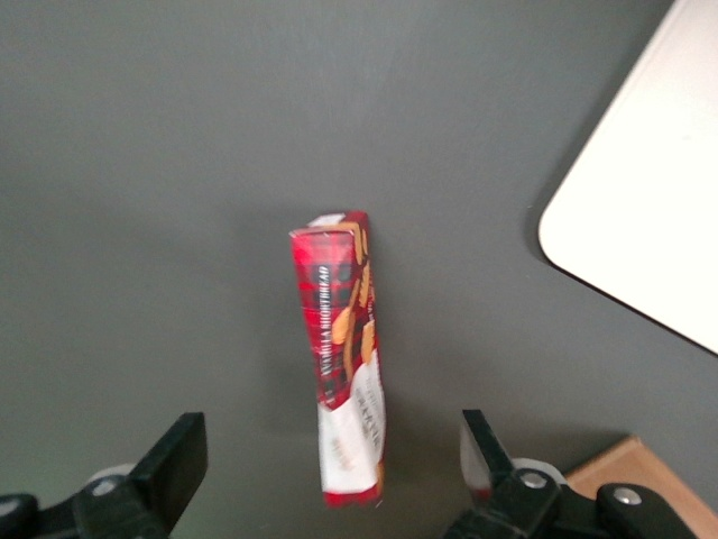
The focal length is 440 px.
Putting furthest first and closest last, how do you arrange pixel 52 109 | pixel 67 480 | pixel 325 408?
1. pixel 67 480
2. pixel 52 109
3. pixel 325 408

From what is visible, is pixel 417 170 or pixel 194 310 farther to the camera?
pixel 194 310

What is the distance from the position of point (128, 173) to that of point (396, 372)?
0.297 metres

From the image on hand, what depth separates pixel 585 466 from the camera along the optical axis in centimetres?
41.2

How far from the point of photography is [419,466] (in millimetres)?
429

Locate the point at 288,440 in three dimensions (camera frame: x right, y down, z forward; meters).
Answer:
(-0.073, 0.164, 0.431)

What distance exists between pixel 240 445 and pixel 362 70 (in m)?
0.367

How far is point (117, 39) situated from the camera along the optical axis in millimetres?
350

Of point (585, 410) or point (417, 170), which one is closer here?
point (417, 170)

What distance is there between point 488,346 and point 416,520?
202 millimetres

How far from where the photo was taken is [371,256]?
38.2 cm

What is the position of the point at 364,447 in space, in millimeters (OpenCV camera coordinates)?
(1, 124, 314)

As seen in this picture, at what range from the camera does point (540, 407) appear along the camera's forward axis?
1.334 ft

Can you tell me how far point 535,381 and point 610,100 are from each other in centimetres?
24.6

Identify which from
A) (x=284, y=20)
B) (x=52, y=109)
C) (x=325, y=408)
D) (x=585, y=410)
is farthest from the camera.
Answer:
(x=585, y=410)

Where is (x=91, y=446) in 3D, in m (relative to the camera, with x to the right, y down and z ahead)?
(-0.279, 0.176, 0.445)

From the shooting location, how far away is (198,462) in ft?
0.462

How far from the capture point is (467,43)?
338 millimetres

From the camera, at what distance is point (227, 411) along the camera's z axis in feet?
1.402

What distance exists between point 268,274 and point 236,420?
0.154 meters

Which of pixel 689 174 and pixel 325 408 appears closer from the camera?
pixel 325 408

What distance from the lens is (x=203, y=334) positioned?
409mm

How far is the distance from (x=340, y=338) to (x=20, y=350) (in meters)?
0.349
